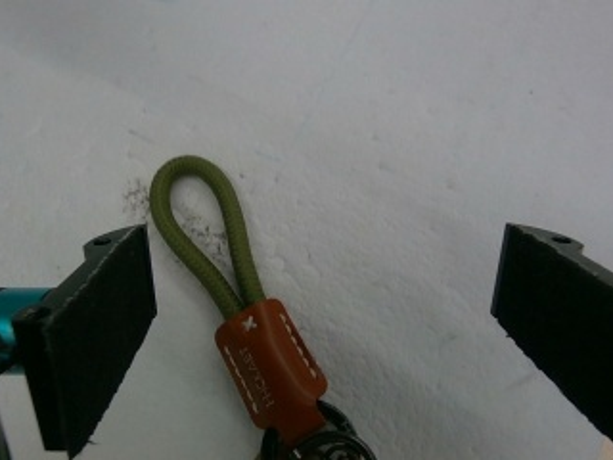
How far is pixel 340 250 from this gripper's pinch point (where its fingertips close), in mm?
32

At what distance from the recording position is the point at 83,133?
0.554 feet

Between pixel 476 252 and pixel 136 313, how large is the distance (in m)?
0.10

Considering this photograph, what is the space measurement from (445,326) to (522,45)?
0.370 feet

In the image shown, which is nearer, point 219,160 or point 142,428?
point 142,428

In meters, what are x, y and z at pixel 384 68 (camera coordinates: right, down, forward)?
(0.030, -0.064, 0.166)

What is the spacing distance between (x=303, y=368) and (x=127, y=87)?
138 mm

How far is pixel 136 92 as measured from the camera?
17.3 centimetres

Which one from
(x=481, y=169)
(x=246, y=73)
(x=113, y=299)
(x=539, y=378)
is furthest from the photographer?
(x=246, y=73)

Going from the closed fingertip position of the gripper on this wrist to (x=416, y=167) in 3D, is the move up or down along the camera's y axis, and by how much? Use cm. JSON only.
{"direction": "up", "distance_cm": 2.9}

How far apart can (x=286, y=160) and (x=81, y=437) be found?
0.369 feet

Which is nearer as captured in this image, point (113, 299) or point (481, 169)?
point (113, 299)

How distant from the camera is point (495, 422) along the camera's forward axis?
4.83 inches

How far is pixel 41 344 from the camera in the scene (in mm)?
59

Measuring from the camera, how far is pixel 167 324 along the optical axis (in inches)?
5.49

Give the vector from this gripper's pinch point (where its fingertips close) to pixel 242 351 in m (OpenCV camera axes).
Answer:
(-0.021, 0.030, 0.012)

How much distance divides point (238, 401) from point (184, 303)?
3.7cm

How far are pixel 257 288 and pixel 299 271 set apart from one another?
0.01m

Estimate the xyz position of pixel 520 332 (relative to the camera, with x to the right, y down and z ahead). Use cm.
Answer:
(4.7, 2.2, 9.4)

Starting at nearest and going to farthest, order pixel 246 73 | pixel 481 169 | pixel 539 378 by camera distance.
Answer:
pixel 539 378 → pixel 481 169 → pixel 246 73

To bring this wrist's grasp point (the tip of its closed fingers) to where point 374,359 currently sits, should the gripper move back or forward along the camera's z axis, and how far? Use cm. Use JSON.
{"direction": "forward", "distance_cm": 1.8}

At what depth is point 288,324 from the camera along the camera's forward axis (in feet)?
0.42

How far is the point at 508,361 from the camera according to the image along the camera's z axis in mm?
128

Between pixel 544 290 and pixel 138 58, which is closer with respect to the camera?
pixel 544 290

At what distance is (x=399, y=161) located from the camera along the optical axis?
152 millimetres

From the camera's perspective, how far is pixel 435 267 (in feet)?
0.46

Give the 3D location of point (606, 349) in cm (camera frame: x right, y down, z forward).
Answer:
(4.9, 2.0, 7.2)
